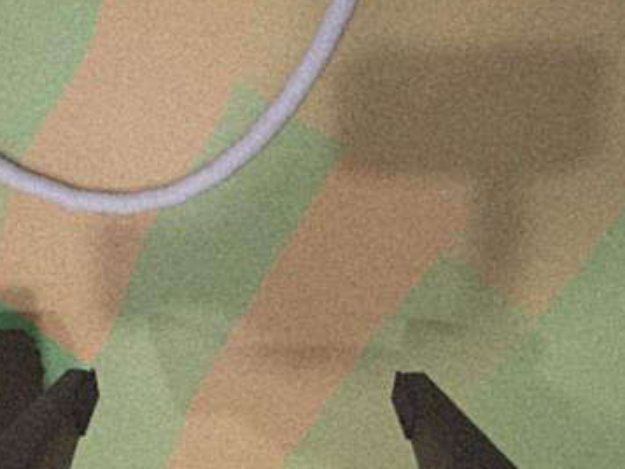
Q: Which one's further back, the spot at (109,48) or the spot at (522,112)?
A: the spot at (522,112)
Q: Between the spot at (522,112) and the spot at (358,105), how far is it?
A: Somewhere around 2.1 inches.
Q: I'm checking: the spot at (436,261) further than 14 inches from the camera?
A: No
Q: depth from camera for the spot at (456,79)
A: 6.0 inches from the camera.
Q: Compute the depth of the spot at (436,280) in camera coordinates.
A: Estimated at 6.7 inches.
